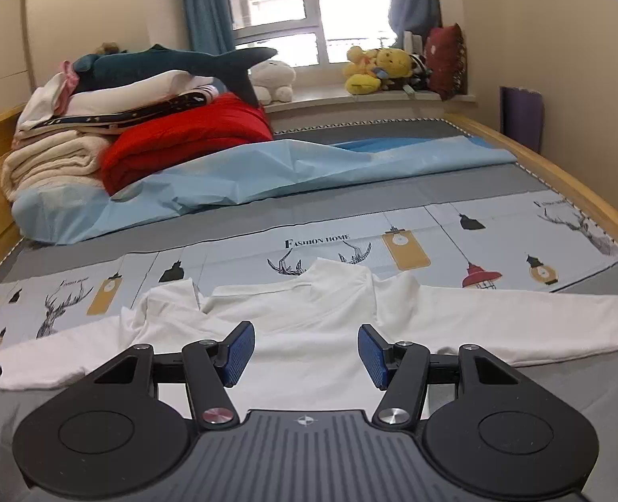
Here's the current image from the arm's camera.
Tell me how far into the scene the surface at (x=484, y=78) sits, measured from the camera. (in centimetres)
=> 107.0 centimetres
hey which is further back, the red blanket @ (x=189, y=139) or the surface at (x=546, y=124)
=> The surface at (x=546, y=124)
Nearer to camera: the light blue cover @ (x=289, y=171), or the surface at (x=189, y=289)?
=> The surface at (x=189, y=289)
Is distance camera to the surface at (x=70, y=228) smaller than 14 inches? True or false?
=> False
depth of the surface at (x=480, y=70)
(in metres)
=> 1.053 metres
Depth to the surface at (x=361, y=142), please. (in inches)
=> 39.2 inches
